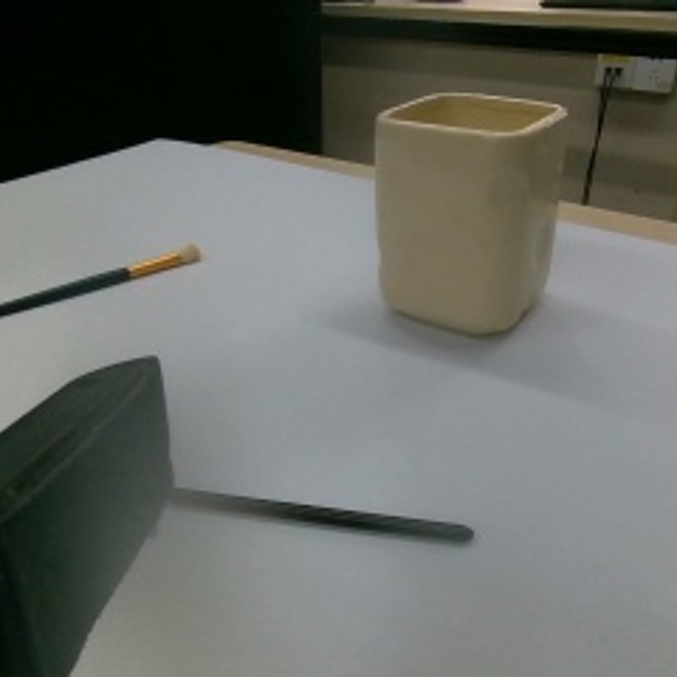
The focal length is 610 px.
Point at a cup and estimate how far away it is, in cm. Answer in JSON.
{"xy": [469, 148], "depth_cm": 27.8}
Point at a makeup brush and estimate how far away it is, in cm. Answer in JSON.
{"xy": [187, 255], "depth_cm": 41.6}
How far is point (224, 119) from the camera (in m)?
1.34
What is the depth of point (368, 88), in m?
1.73
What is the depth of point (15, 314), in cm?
35.8
